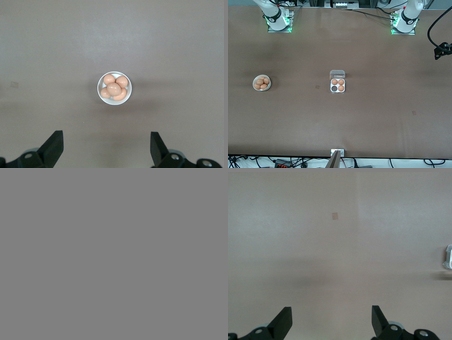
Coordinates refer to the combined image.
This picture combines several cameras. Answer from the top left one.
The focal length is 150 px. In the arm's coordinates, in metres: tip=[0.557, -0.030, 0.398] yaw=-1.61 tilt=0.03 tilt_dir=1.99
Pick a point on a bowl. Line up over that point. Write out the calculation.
Bowl: at (114, 102)
Going straight down, the gripper lands at: (115, 86)
Offset right in the picture: about -0.005 m
Offset up in the picture: about -0.066 m
Picture right, in the arm's axes = (cos(yaw), sin(yaw)) = (cos(-1.61), sin(-1.61)) = (-0.039, -0.999)
Picture up, in the arm's axes = (-sin(yaw), cos(yaw)) = (0.999, -0.039)
Move = offset right * picture right + offset up * picture up = -0.005 * (-0.039, -0.999) + (-0.066) * (0.999, -0.039) = (-0.066, 0.008) m
New position = tip + move = (0.557, -0.030) + (-0.066, 0.008) = (0.491, -0.022) m
Distance to move = sqrt((-0.066)^2 + 0.008^2) = 0.066 m
Already lined up (within 0.02 m)? 0.066 >= 0.02, so no
